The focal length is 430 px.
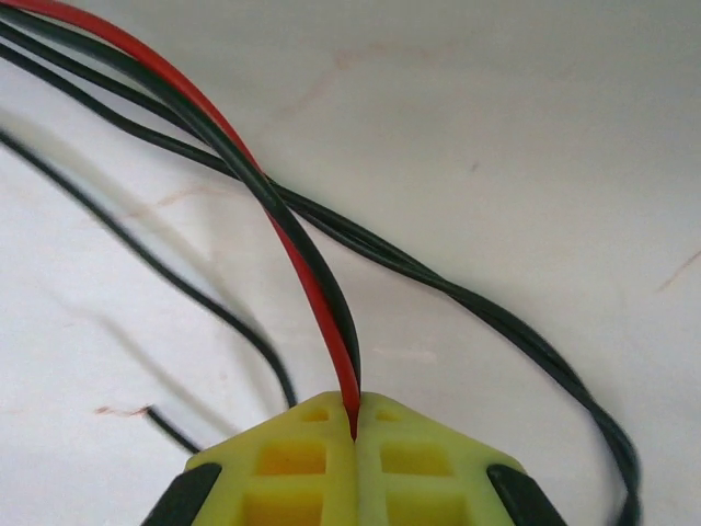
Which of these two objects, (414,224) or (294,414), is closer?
(294,414)

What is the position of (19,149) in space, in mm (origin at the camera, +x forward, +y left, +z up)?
(117, 90, 31)

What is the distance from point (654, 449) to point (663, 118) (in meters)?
0.096

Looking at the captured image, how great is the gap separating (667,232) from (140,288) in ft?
0.477

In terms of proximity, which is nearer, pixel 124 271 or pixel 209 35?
pixel 209 35

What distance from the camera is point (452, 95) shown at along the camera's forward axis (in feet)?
0.340

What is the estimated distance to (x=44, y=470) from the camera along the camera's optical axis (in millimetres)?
154

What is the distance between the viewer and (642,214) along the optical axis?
0.354 ft

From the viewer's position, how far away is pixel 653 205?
10.7 centimetres

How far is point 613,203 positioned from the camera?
10.8cm

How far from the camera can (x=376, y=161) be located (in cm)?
11.0

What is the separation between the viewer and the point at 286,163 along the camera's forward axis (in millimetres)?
112

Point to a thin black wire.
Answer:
(341,312)

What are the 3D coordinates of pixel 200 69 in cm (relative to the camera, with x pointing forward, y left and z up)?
(10.6, 3.7, 4.8)

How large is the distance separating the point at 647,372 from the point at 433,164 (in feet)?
0.280

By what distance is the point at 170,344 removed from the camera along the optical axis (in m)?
0.132

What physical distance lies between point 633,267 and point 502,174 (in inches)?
1.71

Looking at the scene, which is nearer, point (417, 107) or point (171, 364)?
point (417, 107)
